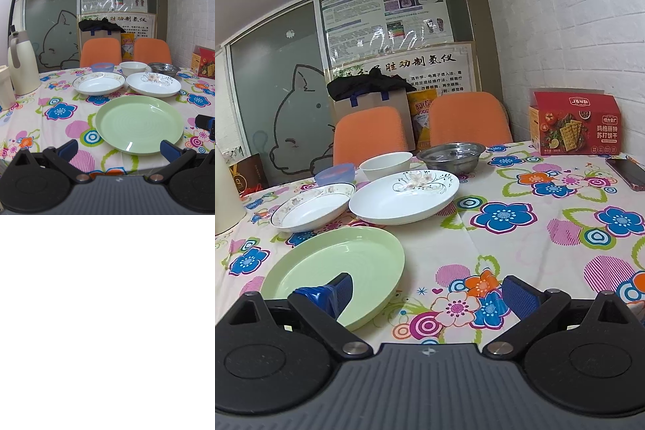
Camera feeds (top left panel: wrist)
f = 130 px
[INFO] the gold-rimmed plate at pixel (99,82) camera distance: 0.446 m.
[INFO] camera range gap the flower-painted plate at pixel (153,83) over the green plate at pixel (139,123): 0.169 m.
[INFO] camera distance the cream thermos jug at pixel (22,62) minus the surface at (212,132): 0.272 m.
